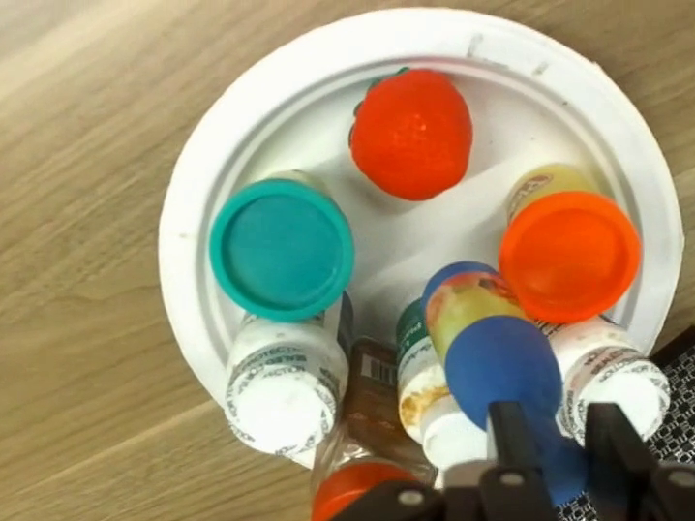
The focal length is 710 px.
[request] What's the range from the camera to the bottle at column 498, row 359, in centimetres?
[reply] 19.3cm from the camera.
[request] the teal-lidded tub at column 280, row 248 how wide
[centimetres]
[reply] About 5.0cm across.
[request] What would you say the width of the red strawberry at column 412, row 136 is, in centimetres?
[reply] Probably around 4.5cm.
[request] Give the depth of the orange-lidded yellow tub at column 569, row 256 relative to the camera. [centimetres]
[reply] The camera is 26.2cm from the orange-lidded yellow tub at column 569, row 256.
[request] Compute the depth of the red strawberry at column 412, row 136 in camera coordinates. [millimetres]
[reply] It's roughly 247mm from the lens.
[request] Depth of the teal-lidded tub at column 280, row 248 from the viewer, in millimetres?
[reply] Approximately 253mm.
